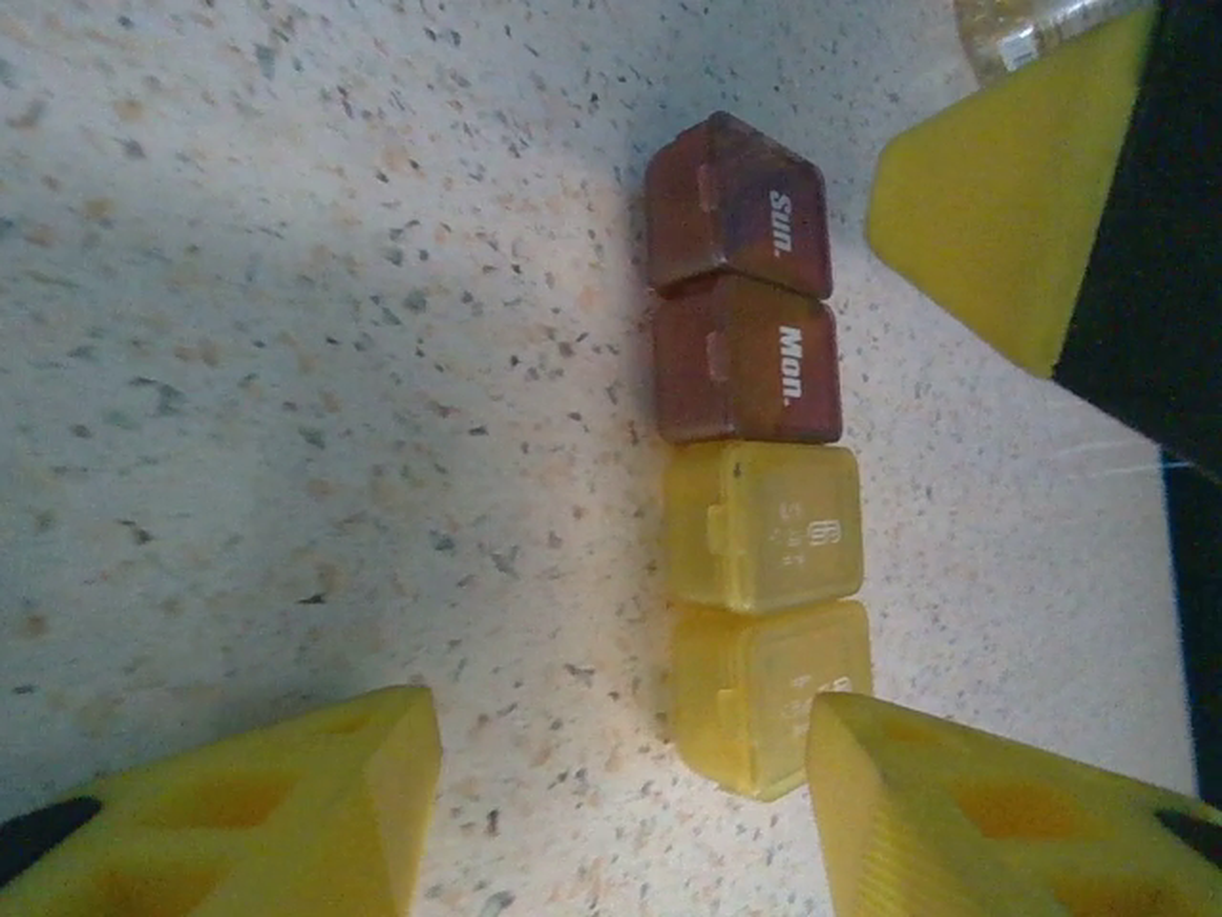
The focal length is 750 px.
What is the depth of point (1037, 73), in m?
0.076
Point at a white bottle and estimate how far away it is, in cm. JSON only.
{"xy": [1007, 33], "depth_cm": 28.5}
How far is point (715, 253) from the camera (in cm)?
12.5
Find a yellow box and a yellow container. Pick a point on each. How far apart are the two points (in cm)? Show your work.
Yellow box: pixel (760, 514), depth: about 12.2 cm
Yellow container: pixel (749, 677), depth: about 12.0 cm
Difference in the image plane: about 2.6 cm
Depth difference = 12.2 - 12.0 = 0.2 cm
Distance = sqrt(difference in the image plane^2 + depth difference^2) = sqrt(2.6^2 + 0.2^2) = 2.6 cm
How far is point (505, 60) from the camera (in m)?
0.125
